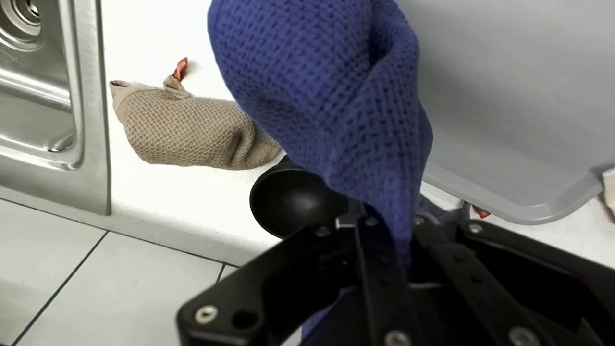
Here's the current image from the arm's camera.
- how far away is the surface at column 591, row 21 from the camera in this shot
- 329 mm
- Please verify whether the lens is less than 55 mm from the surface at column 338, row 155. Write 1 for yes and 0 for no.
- 0
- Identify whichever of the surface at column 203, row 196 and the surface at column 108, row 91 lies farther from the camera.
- The surface at column 203, row 196
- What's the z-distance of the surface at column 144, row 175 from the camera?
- 516 mm
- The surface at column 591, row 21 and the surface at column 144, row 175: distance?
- 561 mm
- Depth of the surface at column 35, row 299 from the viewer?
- 481 mm
